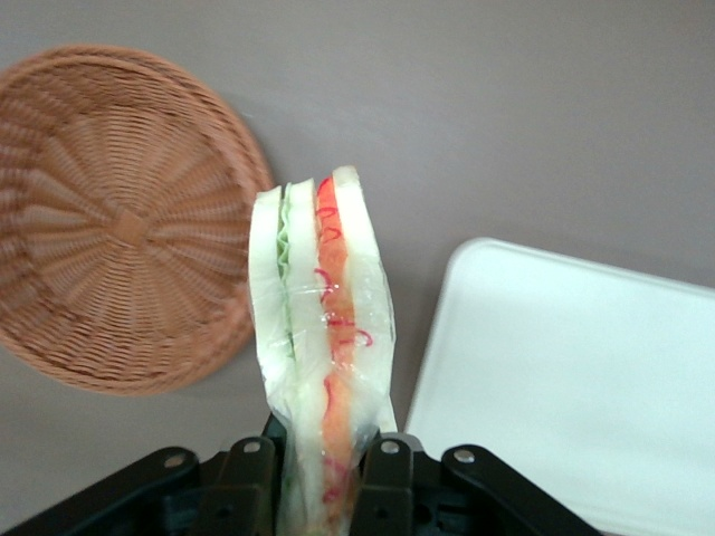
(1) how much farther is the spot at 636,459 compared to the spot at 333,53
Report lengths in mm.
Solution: 60 millimeters
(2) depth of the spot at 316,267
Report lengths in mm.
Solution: 147 millimeters
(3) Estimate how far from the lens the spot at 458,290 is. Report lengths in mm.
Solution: 414 millimeters
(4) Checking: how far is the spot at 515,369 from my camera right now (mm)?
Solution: 428 millimeters
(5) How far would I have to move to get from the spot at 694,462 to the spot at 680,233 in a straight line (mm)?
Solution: 237 millimeters
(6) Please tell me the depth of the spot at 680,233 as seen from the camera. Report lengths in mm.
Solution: 403 millimeters
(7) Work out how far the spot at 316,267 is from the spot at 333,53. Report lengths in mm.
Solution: 305 millimeters
